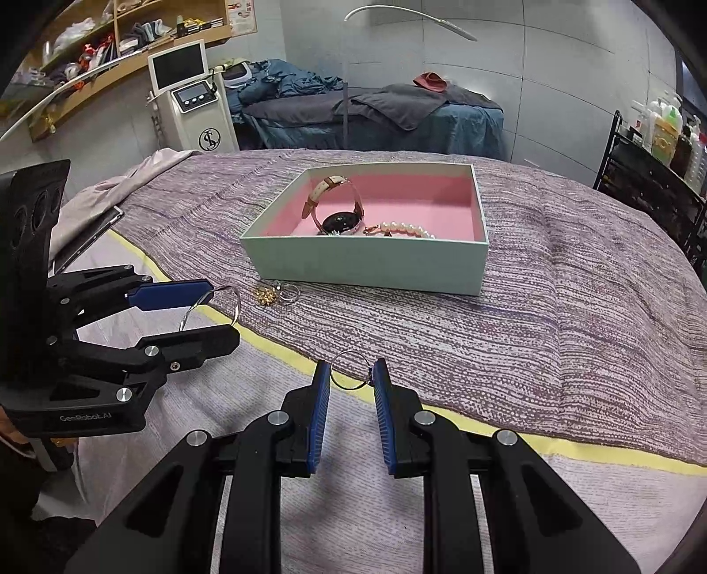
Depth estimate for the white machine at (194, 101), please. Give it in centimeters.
96
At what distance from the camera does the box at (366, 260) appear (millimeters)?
196
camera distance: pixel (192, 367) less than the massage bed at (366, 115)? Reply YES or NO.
YES.
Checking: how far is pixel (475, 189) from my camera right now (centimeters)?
21
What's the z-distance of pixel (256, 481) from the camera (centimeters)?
5
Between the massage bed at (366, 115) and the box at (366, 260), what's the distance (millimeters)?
789
